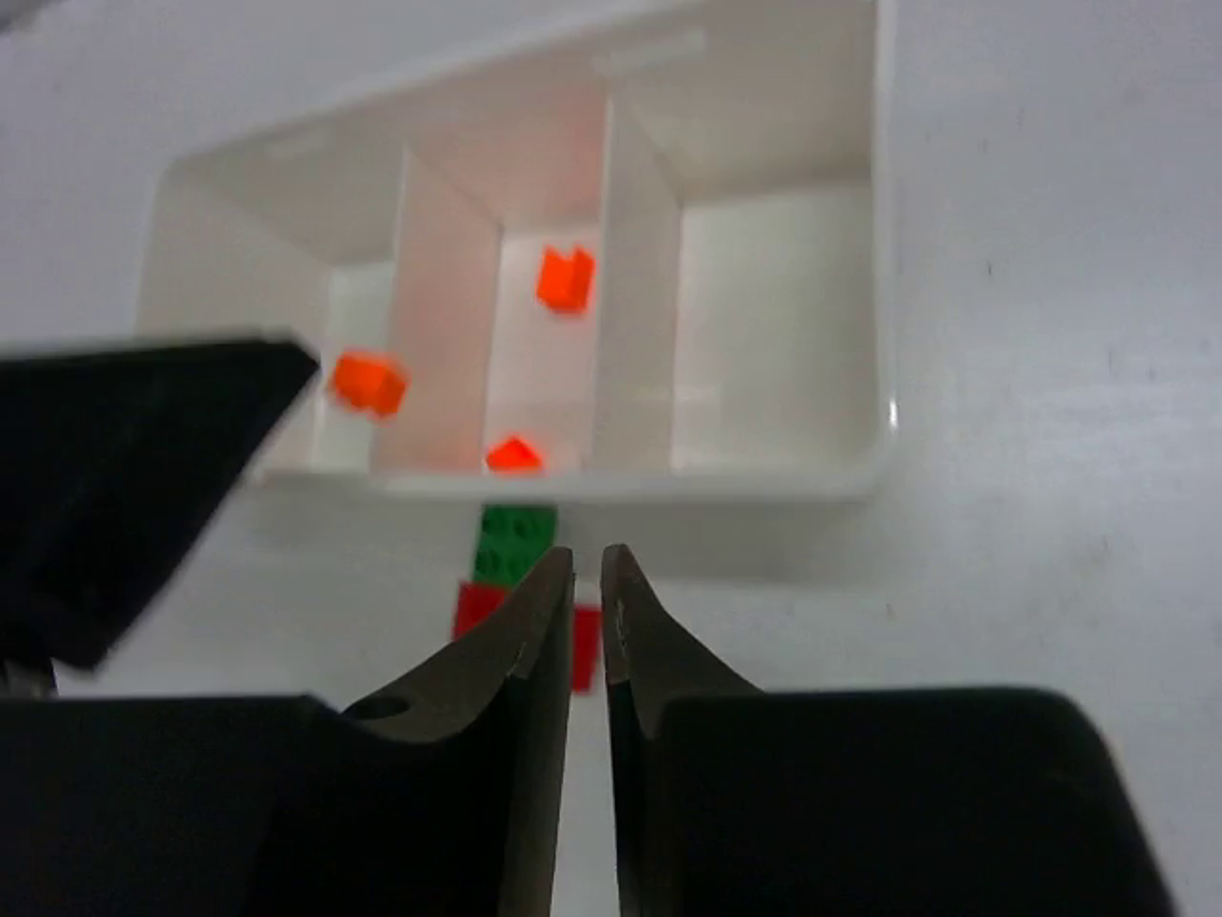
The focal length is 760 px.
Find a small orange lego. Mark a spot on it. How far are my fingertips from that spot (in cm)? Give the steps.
Where the fingertips would meet: at (588, 561), depth ~ 14.9 cm
Small orange lego: at (367, 381), depth ~ 21.3 cm
Ahead = object depth - fingertip depth = 21.3 - 14.9 = 6.4 cm
Right of the fingertips ~ -6.4 cm
Down from the fingertips ~ -4.3 cm
Distance = sqrt(ahead**2 + right**2 + down**2) = sqrt(6.4**2 + (-6.4)**2 + (-4.3)**2) = 10.0 cm
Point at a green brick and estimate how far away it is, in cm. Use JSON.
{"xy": [516, 533], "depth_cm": 29.8}
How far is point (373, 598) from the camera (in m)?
0.34
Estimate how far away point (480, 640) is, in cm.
9.6
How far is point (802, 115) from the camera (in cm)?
24.7
